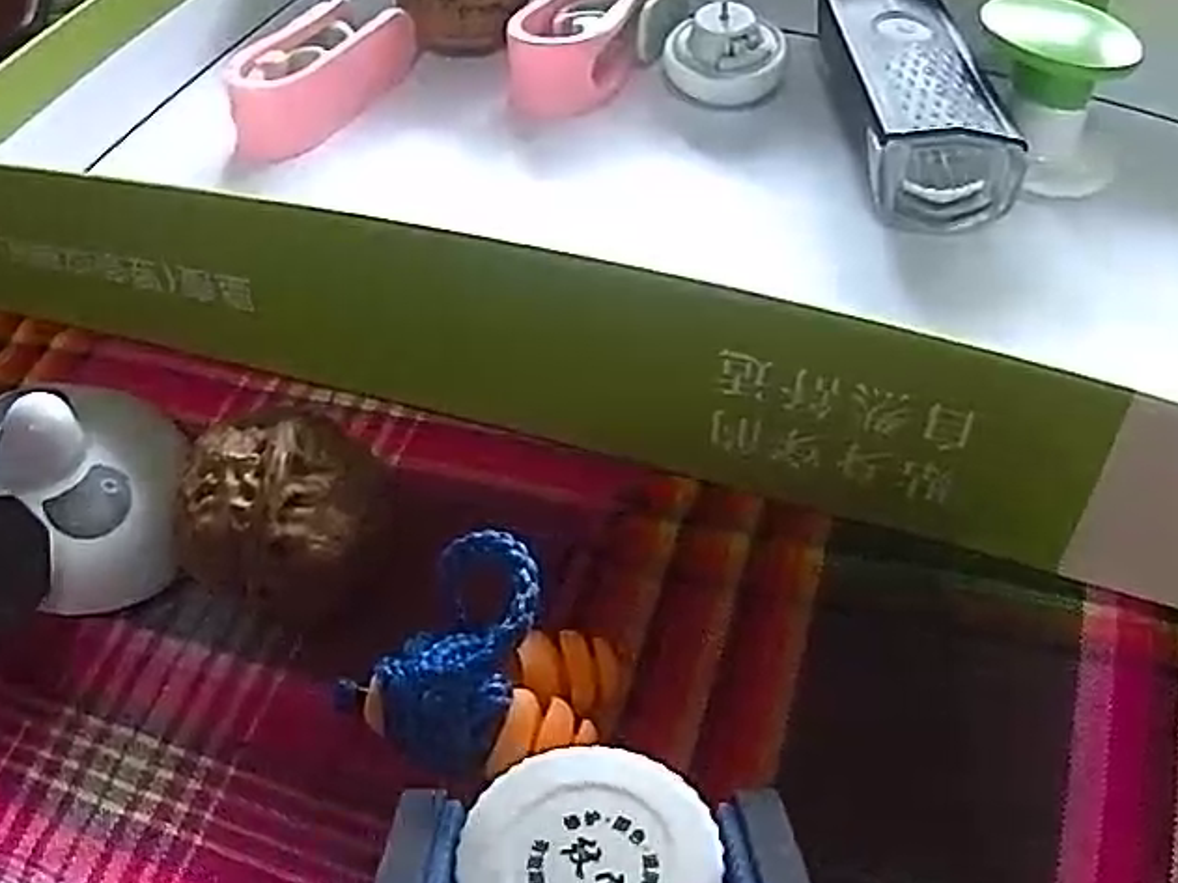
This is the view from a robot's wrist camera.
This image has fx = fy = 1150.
Moving the walnut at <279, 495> over to the white cap at <589, 857> requires a horizontal shift in the frame to the right.
To reach the walnut, the blue-orange knitted toy would have to move horizontally in the image, toward the left.
Looking at the image, the blue-orange knitted toy is positioned relative to the walnut in this vertical direction: down.
